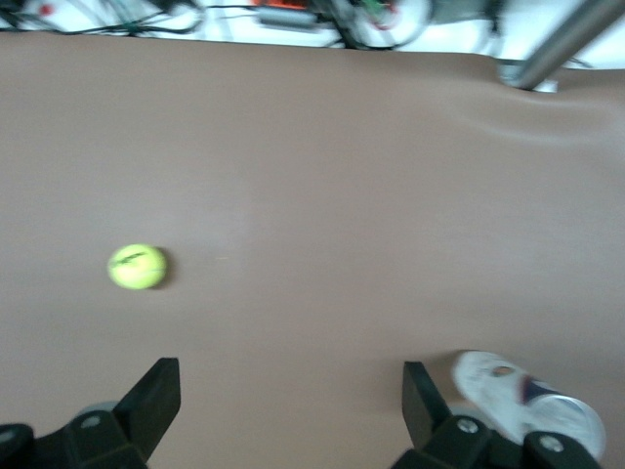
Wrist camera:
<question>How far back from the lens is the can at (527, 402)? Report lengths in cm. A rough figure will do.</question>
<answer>40 centimeters.</answer>
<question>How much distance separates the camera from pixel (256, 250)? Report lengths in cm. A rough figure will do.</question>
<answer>59 centimeters.</answer>
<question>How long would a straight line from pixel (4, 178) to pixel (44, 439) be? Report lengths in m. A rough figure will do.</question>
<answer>0.68 meters.</answer>
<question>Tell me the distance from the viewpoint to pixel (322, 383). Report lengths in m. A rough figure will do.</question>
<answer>0.57 meters.</answer>
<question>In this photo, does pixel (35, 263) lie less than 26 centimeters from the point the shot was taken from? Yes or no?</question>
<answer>No.</answer>
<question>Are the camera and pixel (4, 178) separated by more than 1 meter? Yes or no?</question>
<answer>No.</answer>
